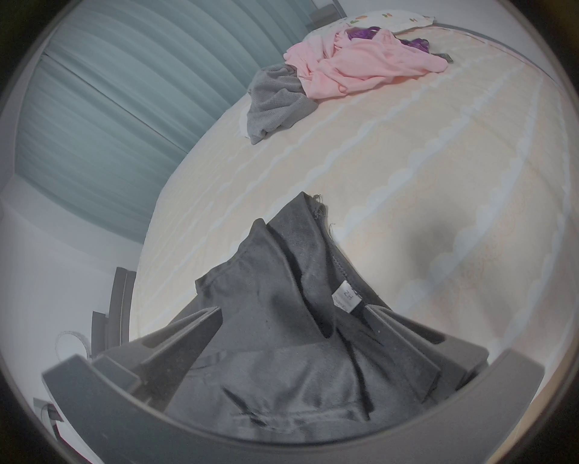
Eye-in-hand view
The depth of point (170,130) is 1001 mm.
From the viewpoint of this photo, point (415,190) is 109 mm away.
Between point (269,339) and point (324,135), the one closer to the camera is point (269,339).
